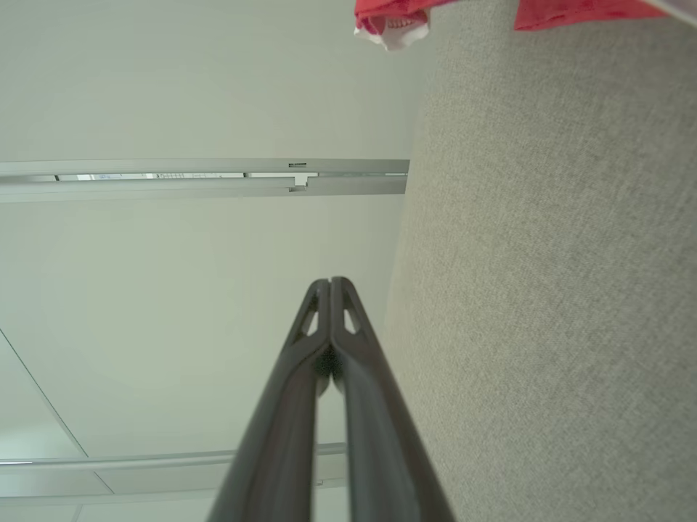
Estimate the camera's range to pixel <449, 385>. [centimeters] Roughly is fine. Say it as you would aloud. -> twenty-nine centimetres
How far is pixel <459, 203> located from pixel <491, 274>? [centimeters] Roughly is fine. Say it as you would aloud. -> six centimetres
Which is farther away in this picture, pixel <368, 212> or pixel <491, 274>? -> pixel <368, 212>
